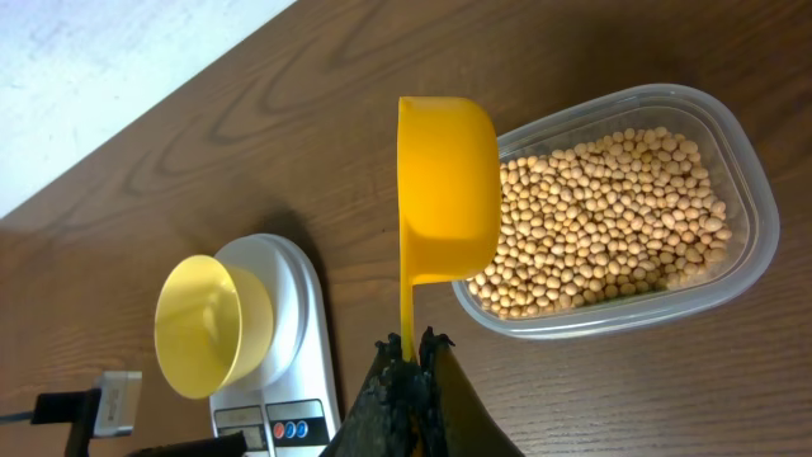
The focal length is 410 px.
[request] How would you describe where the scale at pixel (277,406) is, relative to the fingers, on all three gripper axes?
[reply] 11.3 cm to the left, 22.9 cm down, 19.5 cm forward
